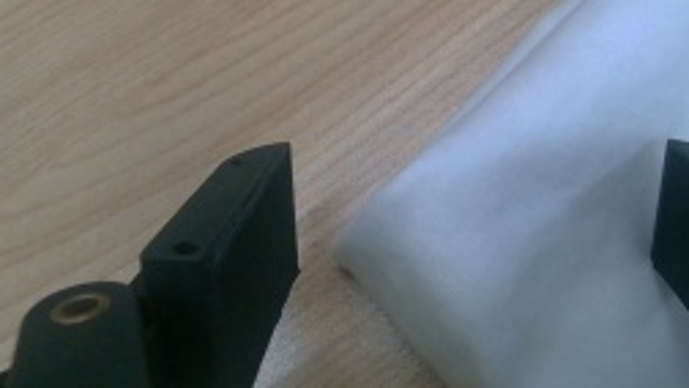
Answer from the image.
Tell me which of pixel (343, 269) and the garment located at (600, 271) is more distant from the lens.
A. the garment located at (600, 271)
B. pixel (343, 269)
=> B. pixel (343, 269)
